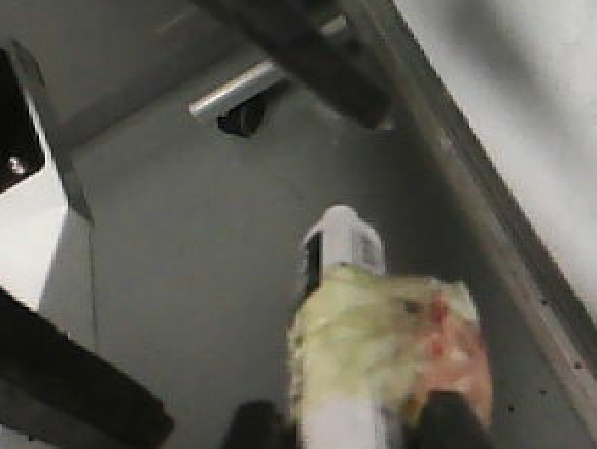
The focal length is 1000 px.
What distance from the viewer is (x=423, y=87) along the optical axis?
310 millimetres

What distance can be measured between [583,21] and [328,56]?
0.099m

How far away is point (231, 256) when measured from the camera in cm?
141.3

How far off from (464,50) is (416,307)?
17.8 cm

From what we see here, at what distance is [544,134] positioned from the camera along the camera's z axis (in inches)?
10.41

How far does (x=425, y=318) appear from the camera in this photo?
0.412ft

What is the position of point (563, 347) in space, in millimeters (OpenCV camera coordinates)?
(69, 32, 262)

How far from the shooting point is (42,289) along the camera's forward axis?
18.75 inches

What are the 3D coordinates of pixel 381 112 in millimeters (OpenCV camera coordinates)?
(15, -20, 177)

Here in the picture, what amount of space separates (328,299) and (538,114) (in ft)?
0.519

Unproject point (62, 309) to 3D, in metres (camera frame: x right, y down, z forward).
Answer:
(-0.113, 0.041, 0.493)

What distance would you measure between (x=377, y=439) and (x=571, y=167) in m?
0.171

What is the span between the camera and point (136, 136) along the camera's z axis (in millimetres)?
1544

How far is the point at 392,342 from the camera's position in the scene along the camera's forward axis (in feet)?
0.388

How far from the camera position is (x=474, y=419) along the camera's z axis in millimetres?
107

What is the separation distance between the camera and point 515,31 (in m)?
0.269
